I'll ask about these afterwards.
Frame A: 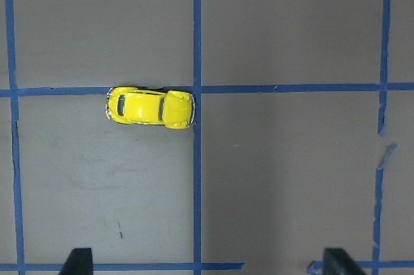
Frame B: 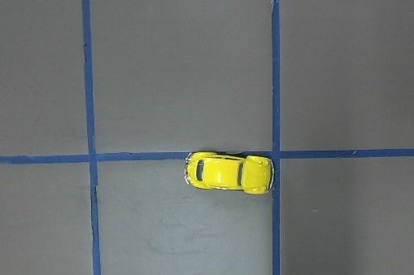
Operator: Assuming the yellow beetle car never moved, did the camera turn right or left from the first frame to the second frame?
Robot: Left
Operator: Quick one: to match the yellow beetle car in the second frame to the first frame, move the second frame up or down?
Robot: Up
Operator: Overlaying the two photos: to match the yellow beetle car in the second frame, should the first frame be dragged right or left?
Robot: Right
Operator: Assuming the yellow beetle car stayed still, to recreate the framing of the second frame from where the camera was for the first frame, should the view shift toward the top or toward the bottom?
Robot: Toward the top
